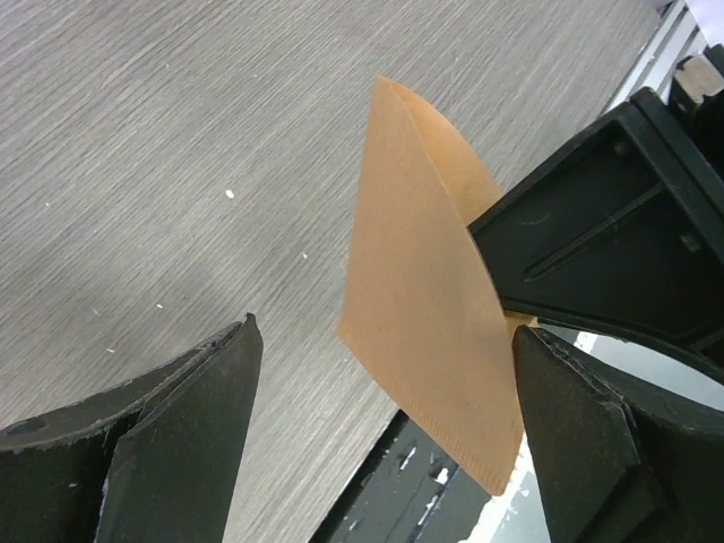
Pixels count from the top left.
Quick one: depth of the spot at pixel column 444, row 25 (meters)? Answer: around 0.401m
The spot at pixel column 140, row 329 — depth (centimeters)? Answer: around 29.1cm
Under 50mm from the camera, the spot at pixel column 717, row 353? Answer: no
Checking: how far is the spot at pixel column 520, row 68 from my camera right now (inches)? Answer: around 17.2in
